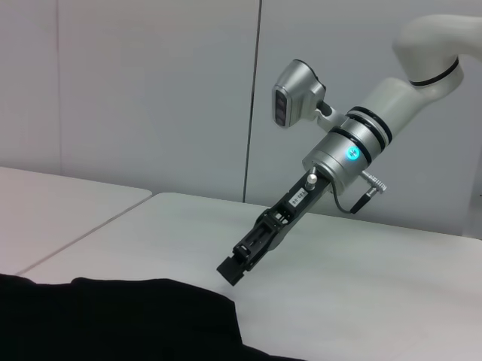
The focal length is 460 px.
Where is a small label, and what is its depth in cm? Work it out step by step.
Position in the image: (302, 193)
Edges: (291, 204), (304, 190)
Size in pixels = √((304 - 291)² + (204 - 190)²) = 19 px
True size ≈ 2.0 cm
Distance = focal length × true size / size in pixels = 460 × 2.0 / 19 = 48.4 cm
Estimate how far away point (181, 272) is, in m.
0.547
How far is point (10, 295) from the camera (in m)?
0.458
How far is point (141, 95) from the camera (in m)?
0.849
